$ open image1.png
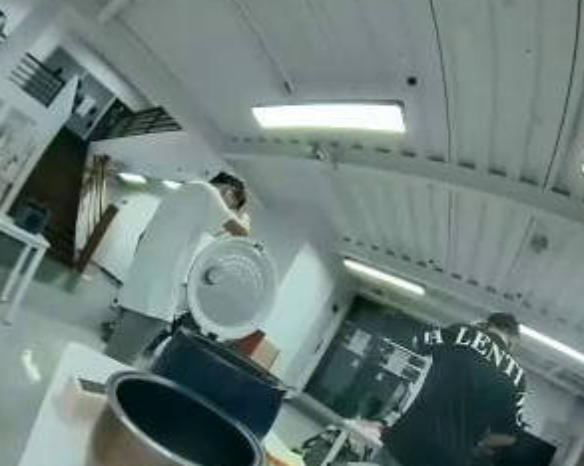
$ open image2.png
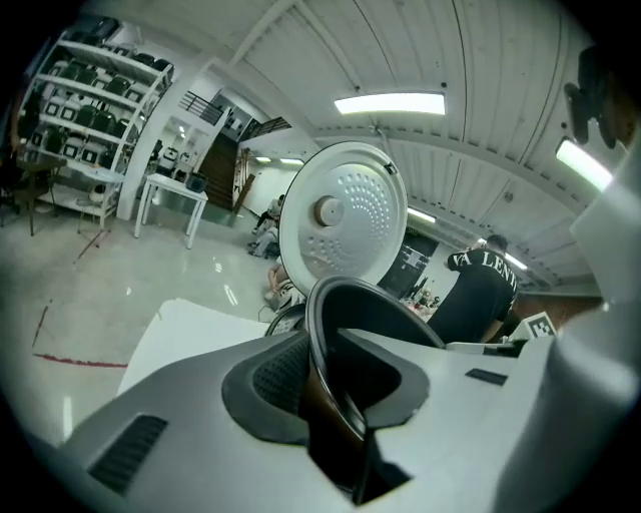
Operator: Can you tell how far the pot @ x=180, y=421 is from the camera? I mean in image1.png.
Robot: 37 cm
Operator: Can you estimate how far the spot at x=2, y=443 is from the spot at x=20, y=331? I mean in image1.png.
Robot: 139 cm
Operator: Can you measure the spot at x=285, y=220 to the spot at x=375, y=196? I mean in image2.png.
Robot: 16 cm
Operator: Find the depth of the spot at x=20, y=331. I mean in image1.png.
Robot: 176 cm
